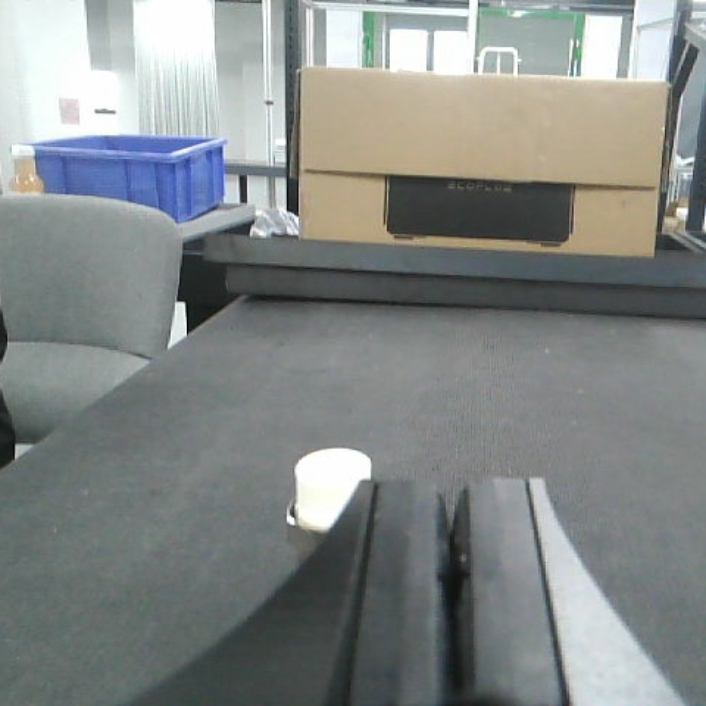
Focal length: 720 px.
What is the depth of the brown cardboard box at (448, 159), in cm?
92.7
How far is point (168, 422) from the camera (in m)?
0.577
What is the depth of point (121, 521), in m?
0.440
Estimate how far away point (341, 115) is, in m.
0.896
